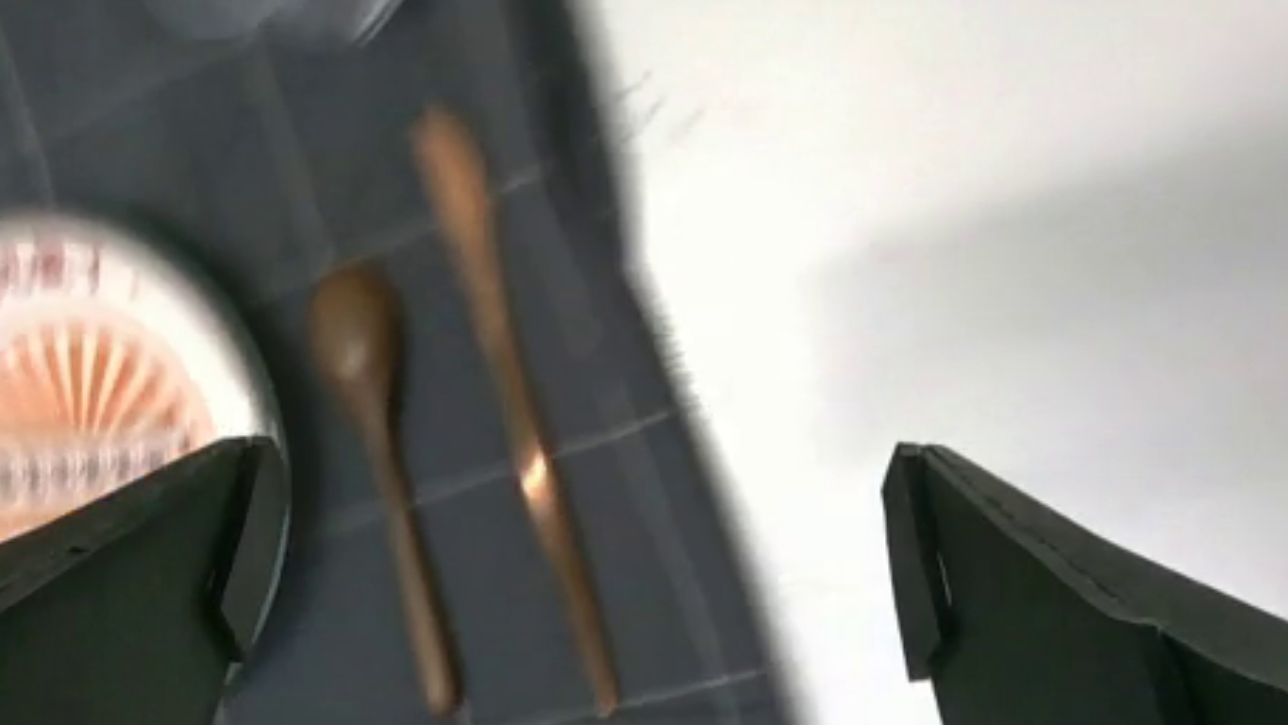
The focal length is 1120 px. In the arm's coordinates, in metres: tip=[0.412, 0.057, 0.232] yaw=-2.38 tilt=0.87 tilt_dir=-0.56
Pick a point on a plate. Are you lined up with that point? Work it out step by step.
Plate: at (46, 363)
Spot straight below the gripper: (799, 365)
Gap right in the image ≈ -0.285 m
Gap up in the image ≈ -0.005 m
Image right, in the arm's axes = (cos(yaw), sin(yaw)) = (cos(-2.38), sin(-2.38)) = (-0.724, -0.690)
Image up, in the arm's axes = (-sin(yaw), cos(yaw)) = (0.690, -0.724)
Move = gap right · image right + gap up · image up = -0.285 · (-0.724, -0.690) + (-0.005) · (0.690, -0.724) = (0.203, 0.200) m
Goal = tip + move = (0.412, 0.057) + (0.203, 0.200) = (0.615, 0.257) m
Distance to move = √(0.203² + 0.200²) = 0.285 m
Lined up (within 0.02 m)? 0.285 ≥ 0.02, so no
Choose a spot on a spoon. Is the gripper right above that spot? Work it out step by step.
Spoon: at (355, 318)
Spot straight below the gripper: (799, 365)
Gap right in the image ≈ -0.150 m
Gap up in the image ≈ 0.014 m
Image right, in the arm's axes = (cos(yaw), sin(yaw)) = (cos(-2.38), sin(-2.38)) = (-0.724, -0.690)
Image up, in the arm's axes = (-sin(yaw), cos(yaw)) = (0.690, -0.724)
Move = gap right · image right + gap up · image up = -0.150 · (-0.724, -0.690) + 0.014 · (0.690, -0.724) = (0.118, 0.093) m
Goal = tip + move = (0.412, 0.057) + (0.118, 0.093) = (0.530, 0.150) m
Distance to move = √(0.118² + 0.093²) = 0.150 m
Lined up (within 0.02 m)? 0.150 ≥ 0.02, so no
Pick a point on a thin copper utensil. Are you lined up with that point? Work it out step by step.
Thin copper utensil: at (448, 162)
Spot straight below the gripper: (799, 365)
Gap right in the image ≈ -0.117 m
Gap up in the image ≈ 0.067 m
Image right, in the arm's axes = (cos(yaw), sin(yaw)) = (cos(-2.38), sin(-2.38)) = (-0.724, -0.690)
Image up, in the arm's axes = (-sin(yaw), cos(yaw)) = (0.690, -0.724)
Move = gap right · image right + gap up · image up = -0.117 · (-0.724, -0.690) + 0.067 · (0.690, -0.724) = (0.131, 0.032) m
Goal = tip + move = (0.412, 0.057) + (0.131, 0.032) = (0.543, 0.089) m
Distance to move = √(0.131² + 0.032²) = 0.135 m
Lined up (within 0.02 m)? 0.135 ≥ 0.02, so no
